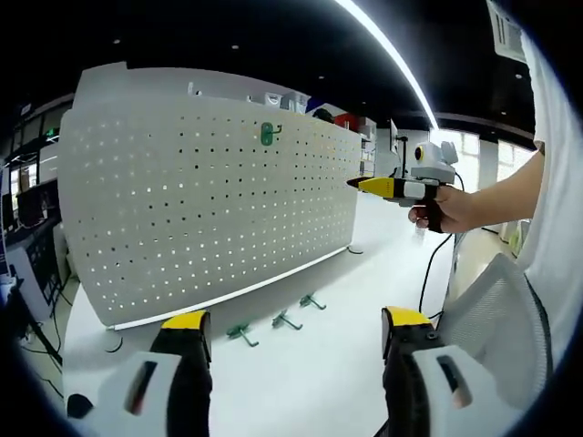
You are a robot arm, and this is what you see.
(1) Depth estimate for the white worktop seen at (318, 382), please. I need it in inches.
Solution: About 7.5 inches
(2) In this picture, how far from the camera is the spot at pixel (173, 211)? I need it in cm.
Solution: About 25.0 centimeters
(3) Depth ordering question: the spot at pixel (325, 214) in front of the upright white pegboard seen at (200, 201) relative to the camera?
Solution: No
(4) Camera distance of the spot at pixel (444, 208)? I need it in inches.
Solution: About 9.1 inches
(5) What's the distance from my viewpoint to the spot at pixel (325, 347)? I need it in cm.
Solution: About 25.5 centimeters
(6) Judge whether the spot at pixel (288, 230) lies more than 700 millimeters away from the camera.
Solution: No
